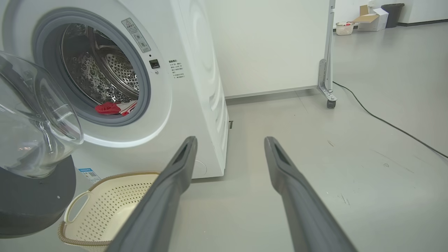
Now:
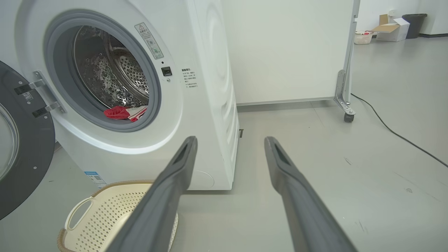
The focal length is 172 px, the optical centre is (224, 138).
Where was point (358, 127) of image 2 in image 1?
[340, 112]
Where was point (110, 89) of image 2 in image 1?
[99, 87]
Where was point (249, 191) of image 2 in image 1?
[240, 176]
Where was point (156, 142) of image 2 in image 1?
[148, 134]
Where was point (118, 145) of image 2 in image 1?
[111, 140]
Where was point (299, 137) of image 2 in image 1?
[285, 125]
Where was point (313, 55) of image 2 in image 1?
[294, 46]
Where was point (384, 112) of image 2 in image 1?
[364, 97]
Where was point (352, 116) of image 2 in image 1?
[334, 102]
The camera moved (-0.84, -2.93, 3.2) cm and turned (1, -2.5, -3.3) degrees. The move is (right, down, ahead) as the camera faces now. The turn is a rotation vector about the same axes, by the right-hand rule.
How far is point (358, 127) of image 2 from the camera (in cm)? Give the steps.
Same point in image 1: (340, 112)
Lens distortion: small
Without the rotation = (340, 112) rotated by (-1, 2.5, 3.3) degrees = (352, 121)
Disparity in x = 352 - 358 = -6 px, too small to triangulate
Depth by eye ~ 82.6 cm
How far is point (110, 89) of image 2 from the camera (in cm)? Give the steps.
Same point in image 1: (99, 87)
Lens distortion: small
Without the rotation = (99, 87) rotated by (-1, 2.5, 3.3) degrees = (114, 85)
Disparity in x = 114 - 110 = 4 px, too small to triangulate
Depth by eye ~ 58.0 cm
